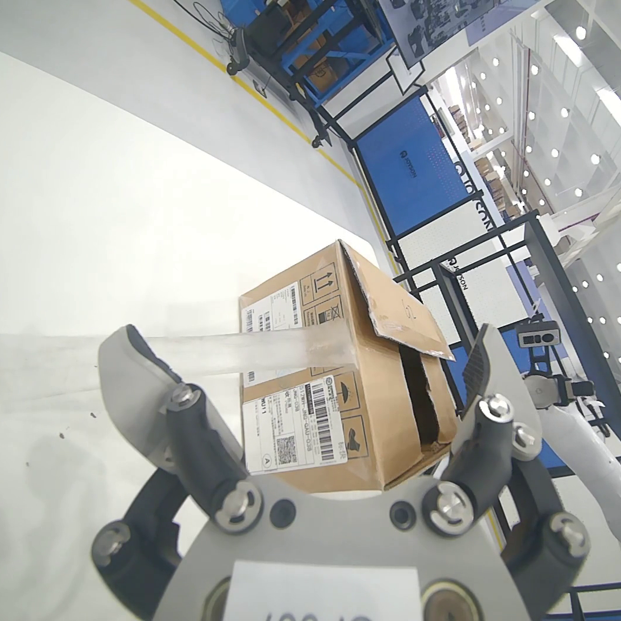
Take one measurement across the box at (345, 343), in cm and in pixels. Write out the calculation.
True size: about 22.0 cm
Endpoints: (342, 242), (351, 490)
Size in the image = sqrt((351 - 342)^2 + (490 - 242)^2) = 248 px
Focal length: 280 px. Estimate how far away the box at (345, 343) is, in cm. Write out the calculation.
Depth = focal length * true size / size in the image = 280 * 22.0 / 248 = 24.8 cm
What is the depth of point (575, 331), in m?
0.898
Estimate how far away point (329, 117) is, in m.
3.178
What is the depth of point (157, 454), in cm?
7.8
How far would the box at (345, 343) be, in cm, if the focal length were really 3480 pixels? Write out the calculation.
Depth = focal length * true size / size in the image = 3480 * 22.0 / 248 = 308.7 cm
